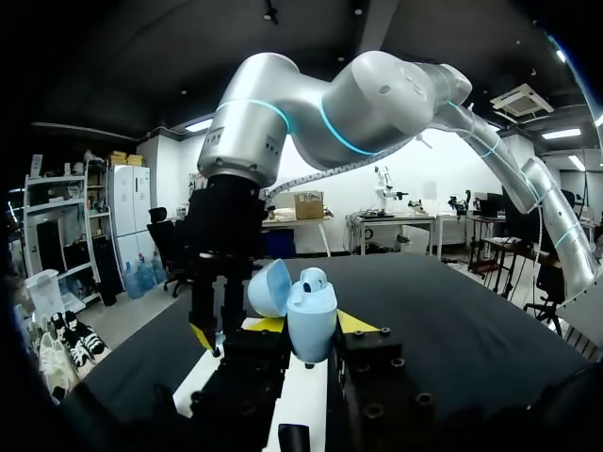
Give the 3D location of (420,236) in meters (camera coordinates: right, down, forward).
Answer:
(1.511, -0.005, 2.579)

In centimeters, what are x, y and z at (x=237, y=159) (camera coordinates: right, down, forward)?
(-7.3, -7.3, 16.7)

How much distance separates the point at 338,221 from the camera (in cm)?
308.3

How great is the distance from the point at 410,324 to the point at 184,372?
325 millimetres

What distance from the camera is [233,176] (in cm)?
17.9

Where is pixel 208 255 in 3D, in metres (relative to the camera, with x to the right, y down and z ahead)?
(-0.103, 0.018, 0.173)

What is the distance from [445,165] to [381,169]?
138.6 cm

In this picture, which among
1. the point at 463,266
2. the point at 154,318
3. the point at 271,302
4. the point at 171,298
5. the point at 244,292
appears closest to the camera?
the point at 271,302

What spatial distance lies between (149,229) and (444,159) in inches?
178.51

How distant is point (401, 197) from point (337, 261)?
227.2 centimetres

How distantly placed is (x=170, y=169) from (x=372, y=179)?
3691mm

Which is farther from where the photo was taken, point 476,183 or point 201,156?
point 476,183

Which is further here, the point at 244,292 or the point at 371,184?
the point at 371,184

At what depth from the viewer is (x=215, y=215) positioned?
0.574 ft

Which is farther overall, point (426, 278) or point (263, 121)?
point (426, 278)

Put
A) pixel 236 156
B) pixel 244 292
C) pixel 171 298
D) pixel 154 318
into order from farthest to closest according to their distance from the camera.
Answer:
pixel 171 298
pixel 244 292
pixel 154 318
pixel 236 156

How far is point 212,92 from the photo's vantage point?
2358 millimetres

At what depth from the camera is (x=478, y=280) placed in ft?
6.001

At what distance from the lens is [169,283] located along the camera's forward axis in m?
2.304

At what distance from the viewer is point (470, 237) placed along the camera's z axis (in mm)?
2963

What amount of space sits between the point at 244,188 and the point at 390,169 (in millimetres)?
3183

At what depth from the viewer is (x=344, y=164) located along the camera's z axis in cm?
21.3

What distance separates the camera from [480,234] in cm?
200.3
